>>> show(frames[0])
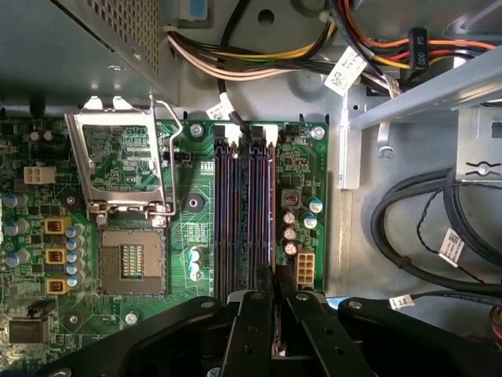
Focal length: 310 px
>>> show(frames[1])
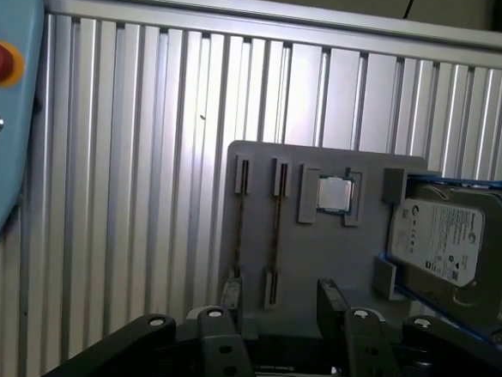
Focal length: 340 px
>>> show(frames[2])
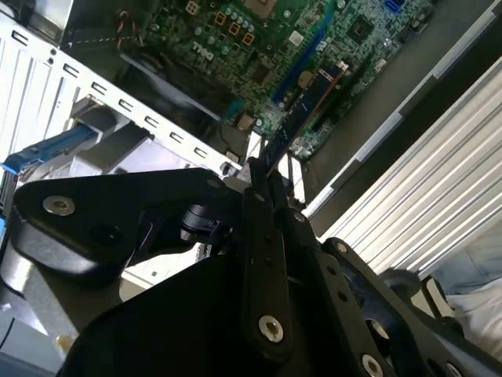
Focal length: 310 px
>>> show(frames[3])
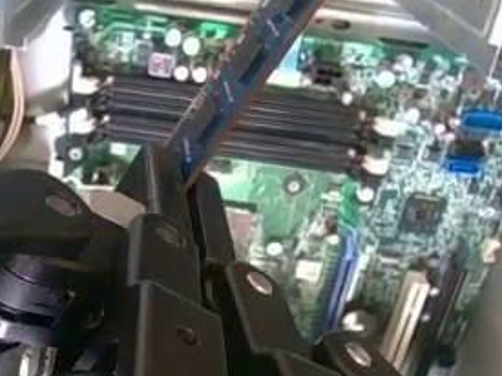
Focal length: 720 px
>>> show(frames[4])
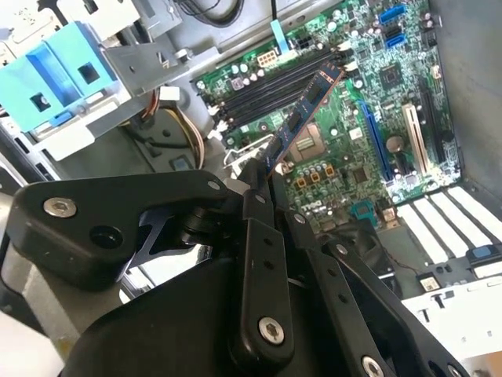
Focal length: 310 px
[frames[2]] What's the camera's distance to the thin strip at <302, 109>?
approx. 14.3 centimetres
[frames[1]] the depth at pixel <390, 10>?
approx. 35.2 centimetres
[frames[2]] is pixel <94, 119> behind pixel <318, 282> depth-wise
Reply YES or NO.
YES
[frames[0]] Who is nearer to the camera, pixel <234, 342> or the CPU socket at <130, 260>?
pixel <234, 342>
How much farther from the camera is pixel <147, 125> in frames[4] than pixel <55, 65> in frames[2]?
15.8 centimetres
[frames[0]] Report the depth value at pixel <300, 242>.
approx. 18.8 centimetres
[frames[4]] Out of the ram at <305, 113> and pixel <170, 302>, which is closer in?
pixel <170, 302>
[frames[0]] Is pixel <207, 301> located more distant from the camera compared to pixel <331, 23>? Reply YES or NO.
NO
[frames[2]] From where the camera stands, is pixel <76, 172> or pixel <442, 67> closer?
pixel <442, 67>
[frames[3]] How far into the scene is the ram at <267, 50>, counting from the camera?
approx. 14.5 centimetres
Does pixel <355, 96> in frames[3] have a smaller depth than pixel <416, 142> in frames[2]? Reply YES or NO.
NO
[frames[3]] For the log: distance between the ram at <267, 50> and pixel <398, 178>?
approx. 26.6 centimetres
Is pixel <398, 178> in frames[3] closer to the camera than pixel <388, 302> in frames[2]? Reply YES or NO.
NO
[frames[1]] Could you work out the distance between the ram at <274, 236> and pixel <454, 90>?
approx. 24.5 centimetres
